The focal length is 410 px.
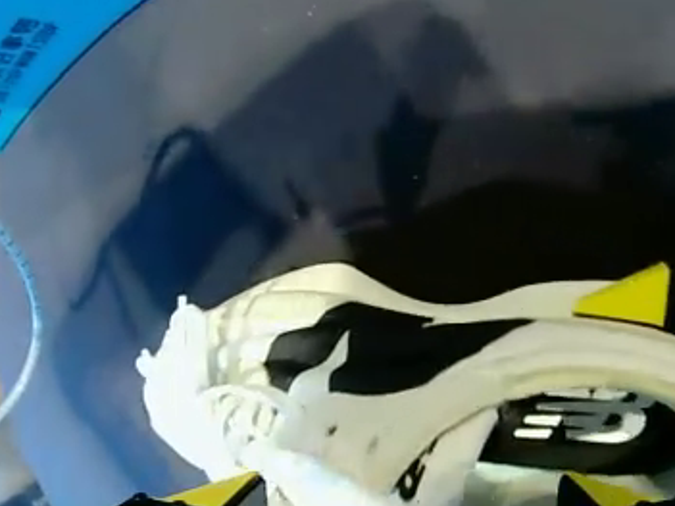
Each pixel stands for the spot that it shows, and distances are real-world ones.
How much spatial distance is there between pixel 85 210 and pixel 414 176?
273 mm

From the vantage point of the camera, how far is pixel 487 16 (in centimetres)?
16.3

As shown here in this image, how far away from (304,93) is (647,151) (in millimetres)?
169

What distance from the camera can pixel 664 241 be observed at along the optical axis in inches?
5.51

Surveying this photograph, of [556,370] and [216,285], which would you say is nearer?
[556,370]

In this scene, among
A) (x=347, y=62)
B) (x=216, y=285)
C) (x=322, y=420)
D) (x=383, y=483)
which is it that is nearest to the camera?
(x=383, y=483)

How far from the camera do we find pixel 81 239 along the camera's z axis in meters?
0.304

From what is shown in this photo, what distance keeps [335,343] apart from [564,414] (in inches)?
3.73

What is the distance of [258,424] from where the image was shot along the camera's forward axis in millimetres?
135

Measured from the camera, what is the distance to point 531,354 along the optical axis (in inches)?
4.04

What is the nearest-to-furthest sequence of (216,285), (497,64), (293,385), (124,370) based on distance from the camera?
(293,385) < (497,64) < (216,285) < (124,370)

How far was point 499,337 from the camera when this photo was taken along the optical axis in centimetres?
11.5

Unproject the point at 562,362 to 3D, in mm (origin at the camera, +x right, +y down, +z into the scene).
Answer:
(62, 29, 98)

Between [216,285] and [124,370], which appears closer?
[216,285]

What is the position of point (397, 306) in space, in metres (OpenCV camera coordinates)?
(0.027, 0.024, 0.181)

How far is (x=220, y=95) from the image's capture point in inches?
8.95

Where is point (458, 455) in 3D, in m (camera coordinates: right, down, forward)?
(0.029, 0.050, 0.089)

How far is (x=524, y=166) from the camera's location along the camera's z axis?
16.5 centimetres

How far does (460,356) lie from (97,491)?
1.670ft

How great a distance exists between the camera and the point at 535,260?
0.167 metres

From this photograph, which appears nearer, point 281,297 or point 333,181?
point 281,297

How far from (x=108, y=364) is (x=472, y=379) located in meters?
0.322

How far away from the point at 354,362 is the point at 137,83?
26.1cm
